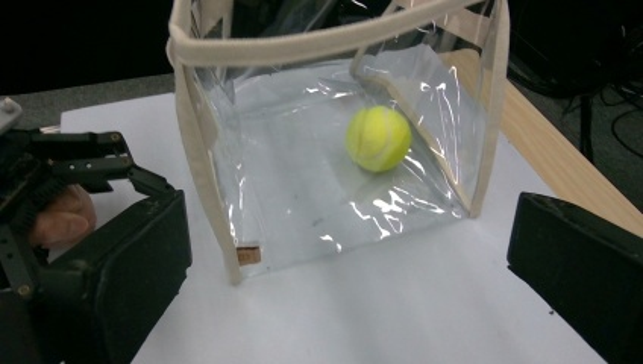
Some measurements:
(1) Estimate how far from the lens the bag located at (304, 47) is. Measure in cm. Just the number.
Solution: 13.5
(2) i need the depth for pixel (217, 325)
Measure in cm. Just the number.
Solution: 26.9
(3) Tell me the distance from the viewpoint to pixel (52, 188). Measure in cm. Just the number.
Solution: 22.4
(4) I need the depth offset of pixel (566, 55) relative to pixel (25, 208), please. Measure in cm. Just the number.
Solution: 110.8
